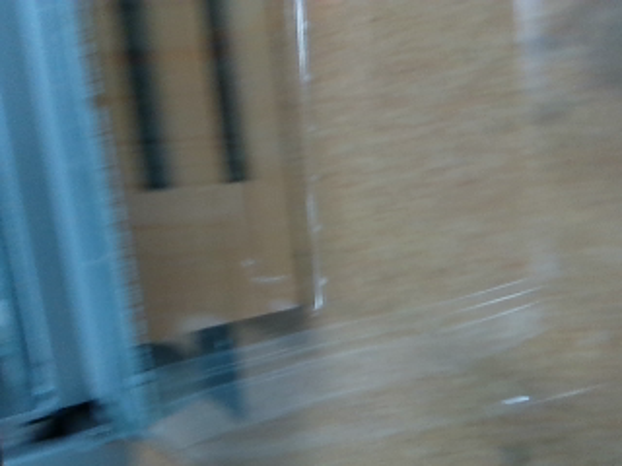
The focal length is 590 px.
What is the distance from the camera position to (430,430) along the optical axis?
0.520 feet

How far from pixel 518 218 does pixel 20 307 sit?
5.18 inches

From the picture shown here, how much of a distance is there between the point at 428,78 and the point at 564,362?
6.7 centimetres

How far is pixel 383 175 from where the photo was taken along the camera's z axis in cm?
15.6

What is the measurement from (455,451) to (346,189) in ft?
0.248

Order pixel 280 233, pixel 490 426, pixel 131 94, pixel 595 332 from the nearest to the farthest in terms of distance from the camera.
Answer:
pixel 595 332, pixel 490 426, pixel 131 94, pixel 280 233

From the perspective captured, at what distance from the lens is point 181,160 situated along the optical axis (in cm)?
17.4

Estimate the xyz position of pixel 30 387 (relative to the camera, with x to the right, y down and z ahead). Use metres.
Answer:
(-0.082, 0.044, 0.169)

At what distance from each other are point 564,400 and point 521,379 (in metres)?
0.010

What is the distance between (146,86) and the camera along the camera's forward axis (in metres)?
0.167

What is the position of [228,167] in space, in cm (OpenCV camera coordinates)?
(-2.8, -2.0, 18.1)

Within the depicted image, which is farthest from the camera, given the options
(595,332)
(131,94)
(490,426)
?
(131,94)

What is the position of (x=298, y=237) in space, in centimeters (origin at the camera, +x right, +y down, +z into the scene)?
(-0.8, 0.2, 19.5)

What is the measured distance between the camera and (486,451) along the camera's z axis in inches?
5.57

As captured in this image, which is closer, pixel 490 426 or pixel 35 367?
pixel 490 426

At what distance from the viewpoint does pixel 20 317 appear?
16.5 centimetres

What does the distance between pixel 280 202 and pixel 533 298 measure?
9.2 cm

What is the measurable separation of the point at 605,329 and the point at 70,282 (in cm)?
13.0

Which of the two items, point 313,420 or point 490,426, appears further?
point 313,420

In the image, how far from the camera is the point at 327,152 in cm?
17.7

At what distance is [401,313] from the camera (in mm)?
160

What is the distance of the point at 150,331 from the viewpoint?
0.174m

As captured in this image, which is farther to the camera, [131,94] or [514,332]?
[131,94]
